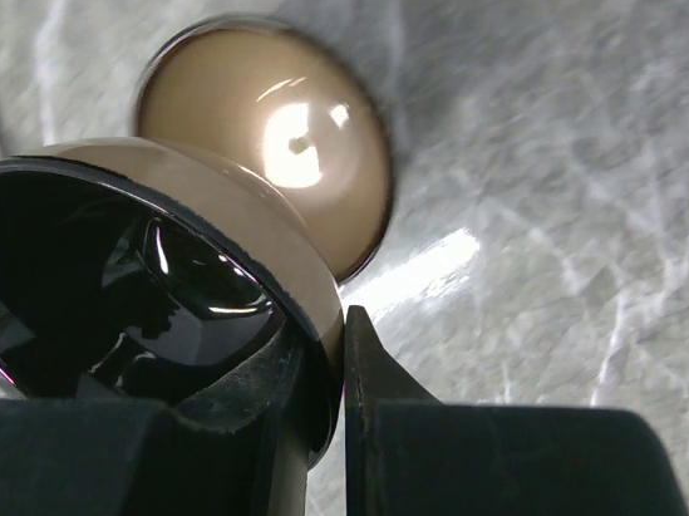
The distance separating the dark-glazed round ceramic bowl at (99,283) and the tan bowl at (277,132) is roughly 0.109 meters.
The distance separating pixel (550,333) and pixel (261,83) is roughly 0.186 meters.
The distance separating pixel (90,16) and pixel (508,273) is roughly 0.247 meters.
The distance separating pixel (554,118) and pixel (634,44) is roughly 0.038 meters.
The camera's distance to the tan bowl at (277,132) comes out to 0.232 meters.
